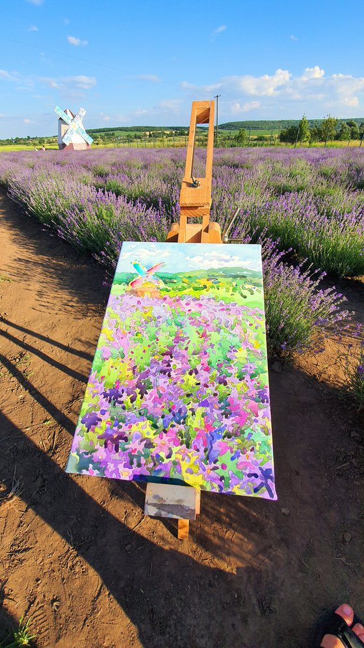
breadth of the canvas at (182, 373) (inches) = 17.7
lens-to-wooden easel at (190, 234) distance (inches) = 50.1
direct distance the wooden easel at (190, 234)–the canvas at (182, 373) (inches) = 23.1
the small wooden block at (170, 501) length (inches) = 4.7
